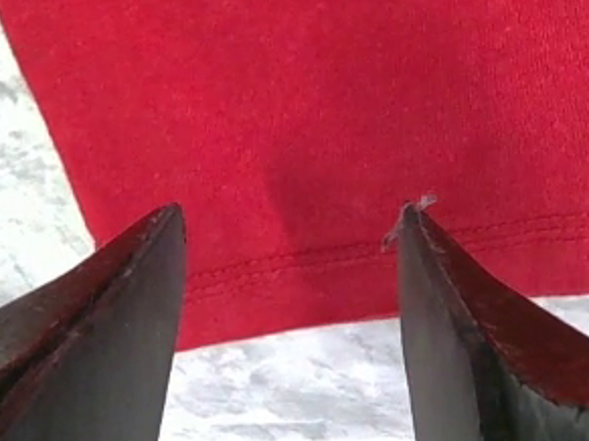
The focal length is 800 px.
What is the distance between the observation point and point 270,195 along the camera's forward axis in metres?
0.196

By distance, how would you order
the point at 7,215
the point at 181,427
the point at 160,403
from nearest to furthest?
the point at 160,403, the point at 7,215, the point at 181,427

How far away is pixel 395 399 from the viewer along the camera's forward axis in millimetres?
242

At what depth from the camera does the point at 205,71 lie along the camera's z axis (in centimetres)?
17.5

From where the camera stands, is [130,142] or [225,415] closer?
[130,142]

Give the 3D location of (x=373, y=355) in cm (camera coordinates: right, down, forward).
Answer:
(2.2, 3.8, 23.1)

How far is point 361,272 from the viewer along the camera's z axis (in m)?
0.209

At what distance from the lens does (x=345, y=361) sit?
23.3 cm

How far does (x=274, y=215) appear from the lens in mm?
199

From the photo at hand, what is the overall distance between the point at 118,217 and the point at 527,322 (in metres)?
0.131

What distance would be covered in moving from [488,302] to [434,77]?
0.278 feet

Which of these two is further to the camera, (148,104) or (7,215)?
(7,215)

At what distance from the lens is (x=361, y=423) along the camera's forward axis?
25.0 cm

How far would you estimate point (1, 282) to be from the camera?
222mm

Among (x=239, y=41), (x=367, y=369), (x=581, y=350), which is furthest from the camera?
(x=367, y=369)

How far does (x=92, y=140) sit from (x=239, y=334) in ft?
0.226

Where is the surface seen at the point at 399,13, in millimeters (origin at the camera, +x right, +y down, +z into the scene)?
(22, -44, 163)

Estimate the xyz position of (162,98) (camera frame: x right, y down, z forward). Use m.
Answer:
(-0.030, -0.028, 0.180)

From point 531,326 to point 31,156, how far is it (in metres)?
0.141

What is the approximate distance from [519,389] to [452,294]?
0.032 m

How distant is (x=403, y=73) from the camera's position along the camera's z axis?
17.2 cm

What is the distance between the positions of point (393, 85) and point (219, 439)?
0.451 ft

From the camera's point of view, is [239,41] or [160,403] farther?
[239,41]
